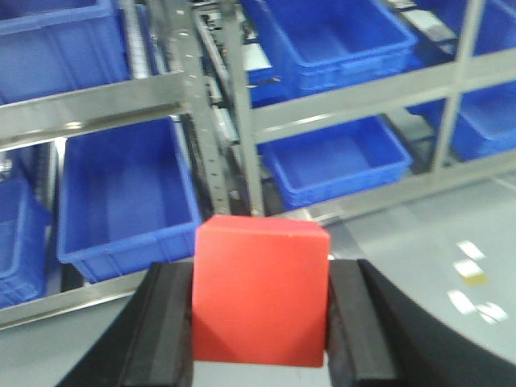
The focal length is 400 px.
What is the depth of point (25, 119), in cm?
78.5
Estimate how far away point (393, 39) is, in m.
1.12
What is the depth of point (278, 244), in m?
0.10
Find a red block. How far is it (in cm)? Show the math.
Location: (260, 268)
Endpoints: (194, 287), (326, 294)
Size in pixels = √((326 - 194)² + (294 - 287)²) = 132 px
Real size ≈ 3.4 cm
Depth = focal length × real size / size in pixels = 400 × 3.4 / 132 = 10.3 cm
